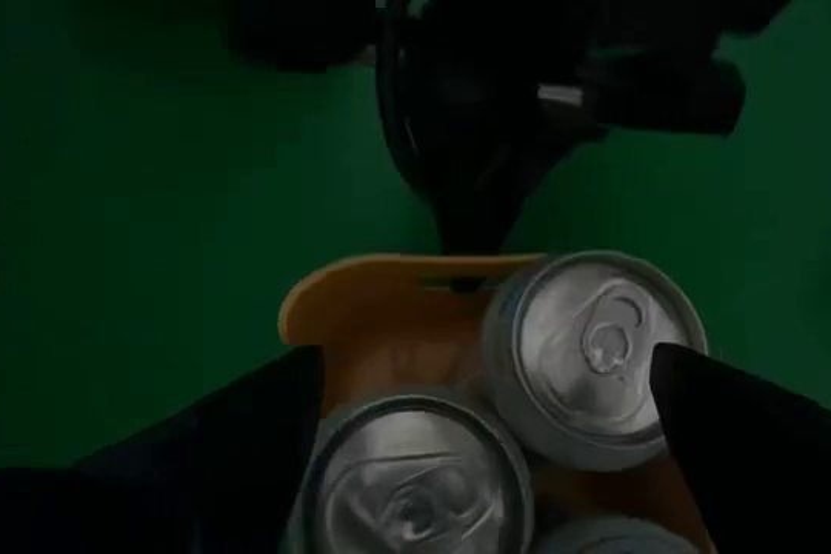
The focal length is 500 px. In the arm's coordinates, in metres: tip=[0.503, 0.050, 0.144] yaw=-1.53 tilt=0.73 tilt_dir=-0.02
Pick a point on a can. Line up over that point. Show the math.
Can: at (416, 487)
Where the gripper would land: (457, 386)
Error right in the picture ≈ -0.011 m
Error up in the picture ≈ -0.026 m
Picture right, in the arm's axes = (cos(yaw), sin(yaw)) = (cos(-1.53), sin(-1.53)) = (0.041, -0.999)
Picture up, in the arm's axes = (-sin(yaw), cos(yaw)) = (0.999, 0.041)
Move = error right × picture right + error up × picture up = -0.011 × (0.041, -0.999) + (-0.026) × (0.999, 0.041) = (-0.026, 0.010) m
Goal = tip + move = (0.503, 0.050) + (-0.026, 0.010) = (0.477, 0.060) m
Distance to move = √((-0.026)² + 0.010²) = 0.028 m
Lined up already (within 0.02 m)? 0.028 ≥ 0.02, so no
